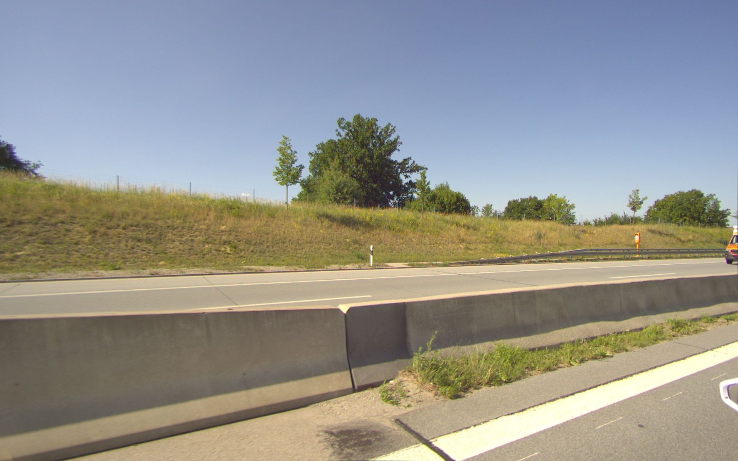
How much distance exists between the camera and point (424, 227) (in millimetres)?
28291

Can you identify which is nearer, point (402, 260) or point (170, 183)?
point (402, 260)

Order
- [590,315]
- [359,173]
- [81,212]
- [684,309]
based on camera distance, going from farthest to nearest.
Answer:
1. [359,173]
2. [81,212]
3. [684,309]
4. [590,315]

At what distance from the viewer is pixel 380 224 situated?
2683cm

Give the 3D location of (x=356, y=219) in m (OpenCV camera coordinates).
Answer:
(-1.12, -0.93, 26.80)

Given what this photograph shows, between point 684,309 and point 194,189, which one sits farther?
point 194,189

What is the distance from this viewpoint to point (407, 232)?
88.1 feet

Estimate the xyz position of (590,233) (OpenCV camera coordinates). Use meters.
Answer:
(22.26, 0.02, 38.60)

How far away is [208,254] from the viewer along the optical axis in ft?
59.7

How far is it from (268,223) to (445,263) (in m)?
10.6

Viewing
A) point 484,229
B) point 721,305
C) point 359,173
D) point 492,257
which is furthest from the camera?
point 359,173

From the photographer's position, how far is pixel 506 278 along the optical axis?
14.1 m

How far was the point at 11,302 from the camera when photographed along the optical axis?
8038mm

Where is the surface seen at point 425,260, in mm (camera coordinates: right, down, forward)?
(3063, 1483, 21547)

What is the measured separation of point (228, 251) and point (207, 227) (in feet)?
8.21

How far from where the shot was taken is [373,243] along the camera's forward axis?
24066 mm

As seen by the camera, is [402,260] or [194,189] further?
[194,189]

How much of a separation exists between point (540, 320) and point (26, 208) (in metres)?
21.9

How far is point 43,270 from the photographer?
13.5m

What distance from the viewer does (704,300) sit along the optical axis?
7.69 m

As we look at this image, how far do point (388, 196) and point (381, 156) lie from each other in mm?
7876

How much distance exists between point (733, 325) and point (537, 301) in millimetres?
3973

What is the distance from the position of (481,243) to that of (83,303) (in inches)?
989
